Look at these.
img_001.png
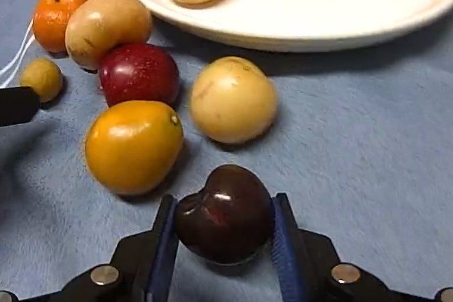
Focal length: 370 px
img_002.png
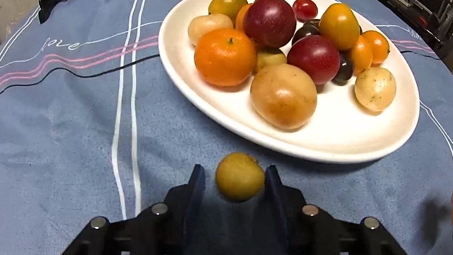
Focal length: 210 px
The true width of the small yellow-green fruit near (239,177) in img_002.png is three centimetres.
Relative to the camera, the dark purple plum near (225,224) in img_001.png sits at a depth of ten centimetres.
